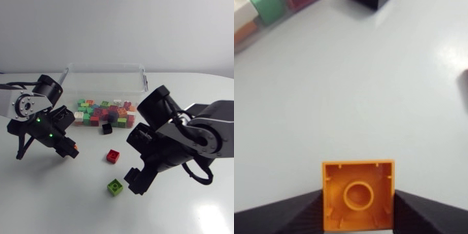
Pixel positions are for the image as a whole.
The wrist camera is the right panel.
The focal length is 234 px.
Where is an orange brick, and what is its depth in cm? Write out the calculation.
Position in the image: (359, 195)
Edge pixels: (357, 161), (357, 230)
Apparent size = 230 - 161 = 69 px
Physical size ≈ 3.1 cm
Distance = focal length · physical size / apparent size = 234 · 3.1 / 69 = 10.5 cm
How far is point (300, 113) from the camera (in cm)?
16.0
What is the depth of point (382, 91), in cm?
16.3
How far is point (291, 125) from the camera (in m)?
0.159
